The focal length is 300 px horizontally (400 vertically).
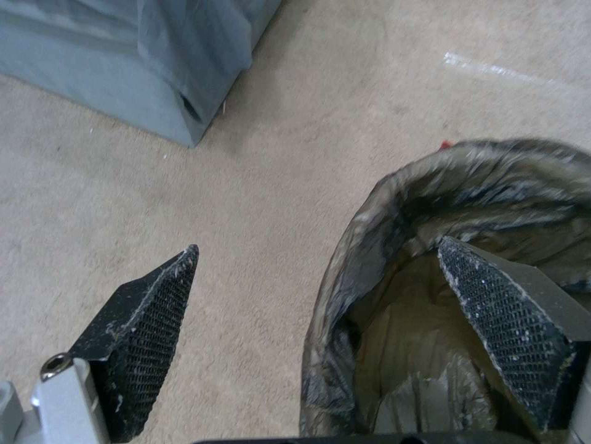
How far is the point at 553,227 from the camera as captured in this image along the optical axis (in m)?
0.22

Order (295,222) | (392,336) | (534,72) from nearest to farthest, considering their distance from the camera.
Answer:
(392,336) < (295,222) < (534,72)

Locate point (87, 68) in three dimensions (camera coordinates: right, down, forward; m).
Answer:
(-0.375, -0.216, 0.544)

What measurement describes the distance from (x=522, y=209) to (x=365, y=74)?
0.46 m

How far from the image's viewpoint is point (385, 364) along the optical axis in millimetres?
390

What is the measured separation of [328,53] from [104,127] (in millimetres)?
463

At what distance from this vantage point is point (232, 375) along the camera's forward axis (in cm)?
41.0

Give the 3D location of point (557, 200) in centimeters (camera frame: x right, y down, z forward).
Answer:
(18.7, -1.4, 21.2)

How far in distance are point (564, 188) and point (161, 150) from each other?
56.4 cm

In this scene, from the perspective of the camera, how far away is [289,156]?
0.55 meters

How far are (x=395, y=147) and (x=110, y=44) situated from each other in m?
0.49

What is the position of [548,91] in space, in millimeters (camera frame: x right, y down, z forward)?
(489, -196, 575)

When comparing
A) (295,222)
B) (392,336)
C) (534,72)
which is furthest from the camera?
(534,72)

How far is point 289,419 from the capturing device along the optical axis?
39.2cm

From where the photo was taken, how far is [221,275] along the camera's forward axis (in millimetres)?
465

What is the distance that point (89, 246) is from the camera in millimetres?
472

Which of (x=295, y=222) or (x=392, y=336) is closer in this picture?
(x=392, y=336)

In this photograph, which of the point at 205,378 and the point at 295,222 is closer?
the point at 205,378

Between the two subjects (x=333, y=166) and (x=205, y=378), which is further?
(x=333, y=166)

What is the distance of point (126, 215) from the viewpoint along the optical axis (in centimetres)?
49.6

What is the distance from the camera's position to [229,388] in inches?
15.93

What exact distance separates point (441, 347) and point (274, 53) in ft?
1.76

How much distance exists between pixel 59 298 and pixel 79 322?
46mm
